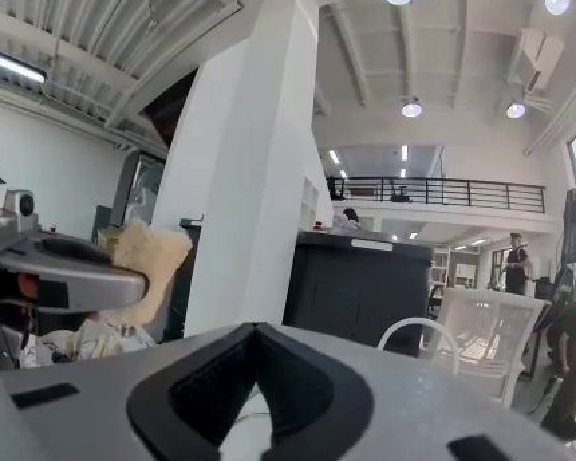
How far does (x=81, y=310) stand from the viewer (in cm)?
8.5

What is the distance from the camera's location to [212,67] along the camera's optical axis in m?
1.327

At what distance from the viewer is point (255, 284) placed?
1.662 feet

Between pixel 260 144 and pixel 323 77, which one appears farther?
pixel 323 77

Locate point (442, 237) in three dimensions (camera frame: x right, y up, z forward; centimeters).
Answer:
(474.9, -24.8, 555.2)

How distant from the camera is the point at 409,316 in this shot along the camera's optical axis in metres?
0.630

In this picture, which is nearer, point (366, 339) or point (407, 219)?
point (366, 339)

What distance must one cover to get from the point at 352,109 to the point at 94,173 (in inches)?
274.40

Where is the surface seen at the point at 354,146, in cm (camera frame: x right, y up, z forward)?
(208.9, 255.3, 591.3)

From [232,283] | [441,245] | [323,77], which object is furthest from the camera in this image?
[441,245]

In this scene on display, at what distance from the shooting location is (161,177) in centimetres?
189.2

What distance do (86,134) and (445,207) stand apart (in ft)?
26.908

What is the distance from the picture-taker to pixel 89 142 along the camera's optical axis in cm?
225.1

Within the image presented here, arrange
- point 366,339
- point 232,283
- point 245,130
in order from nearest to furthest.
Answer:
point 232,283
point 245,130
point 366,339

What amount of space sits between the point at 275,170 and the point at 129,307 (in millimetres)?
486

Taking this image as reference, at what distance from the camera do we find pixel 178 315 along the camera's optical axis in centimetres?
100.2

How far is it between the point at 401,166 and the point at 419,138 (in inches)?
39.75

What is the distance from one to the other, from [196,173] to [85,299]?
4.744 feet

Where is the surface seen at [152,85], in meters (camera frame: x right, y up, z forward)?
(-1.370, 1.530, 1.519)

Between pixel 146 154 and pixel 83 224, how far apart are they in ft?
6.827

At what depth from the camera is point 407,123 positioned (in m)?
5.259

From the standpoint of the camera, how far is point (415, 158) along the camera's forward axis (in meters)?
5.600

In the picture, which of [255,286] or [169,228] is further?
[169,228]
